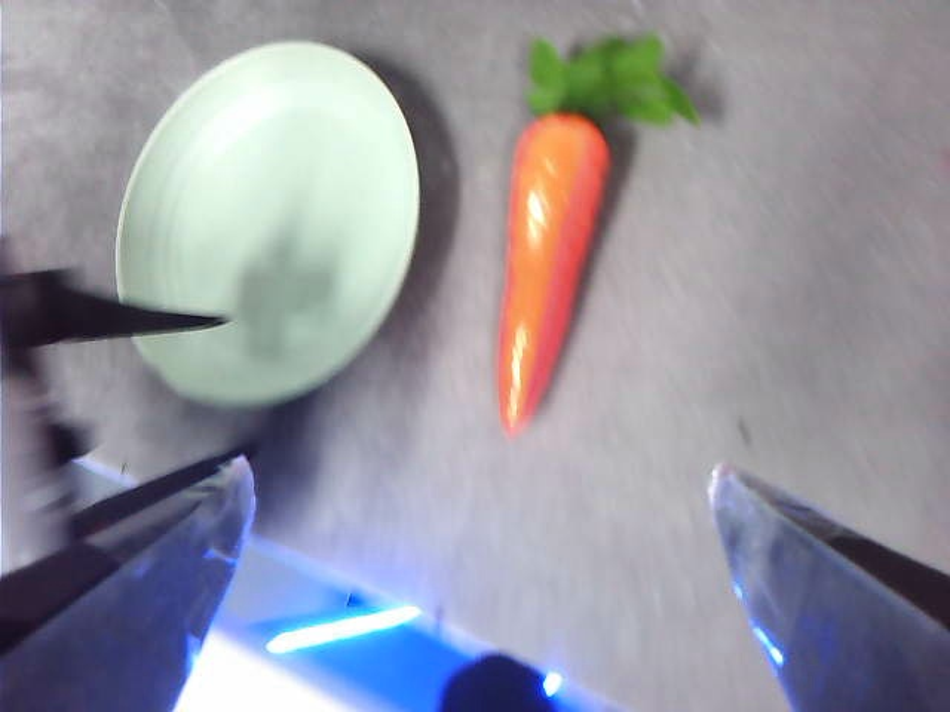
[request] Find x, y, z, in meters, such that the carrot is at the fingertip point plus (x, y, z) along the camera axes x right, y down, z forward.
[reply] 0.026, -0.070, 0.160
